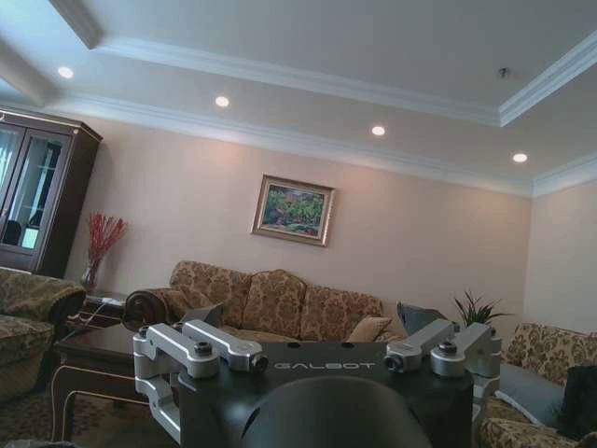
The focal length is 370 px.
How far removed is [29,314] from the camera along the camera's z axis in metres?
2.100

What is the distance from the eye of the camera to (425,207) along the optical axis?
153.13 inches

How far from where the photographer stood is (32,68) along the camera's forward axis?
11.498ft

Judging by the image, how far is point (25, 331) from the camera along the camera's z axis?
1.859 m

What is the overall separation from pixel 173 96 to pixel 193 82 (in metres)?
0.458

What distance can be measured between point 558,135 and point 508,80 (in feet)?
2.686

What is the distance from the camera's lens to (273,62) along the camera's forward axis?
2.897 metres

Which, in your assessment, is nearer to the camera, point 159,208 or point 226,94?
point 226,94

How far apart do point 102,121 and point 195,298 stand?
231.3 cm

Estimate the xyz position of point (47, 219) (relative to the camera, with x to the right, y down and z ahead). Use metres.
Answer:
(-2.263, -0.063, 3.316)

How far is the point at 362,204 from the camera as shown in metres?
3.865

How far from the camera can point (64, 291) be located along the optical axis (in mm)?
2229

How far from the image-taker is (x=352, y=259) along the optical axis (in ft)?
12.382

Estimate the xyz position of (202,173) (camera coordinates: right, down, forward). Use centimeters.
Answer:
(-95.7, -56.5, 384.5)

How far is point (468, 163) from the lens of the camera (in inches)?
152.12

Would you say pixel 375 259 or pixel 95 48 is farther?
pixel 375 259

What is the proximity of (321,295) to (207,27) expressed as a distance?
7.882 ft

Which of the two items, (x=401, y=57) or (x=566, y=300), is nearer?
(x=401, y=57)

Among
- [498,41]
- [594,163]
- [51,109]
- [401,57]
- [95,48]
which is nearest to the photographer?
[498,41]

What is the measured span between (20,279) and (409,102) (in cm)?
306.2

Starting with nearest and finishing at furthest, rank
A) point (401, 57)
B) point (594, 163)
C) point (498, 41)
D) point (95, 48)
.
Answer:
point (498, 41)
point (401, 57)
point (95, 48)
point (594, 163)

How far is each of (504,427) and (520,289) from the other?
256.6cm

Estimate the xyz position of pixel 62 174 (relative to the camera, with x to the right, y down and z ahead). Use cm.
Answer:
(-216.1, -49.1, 337.2)
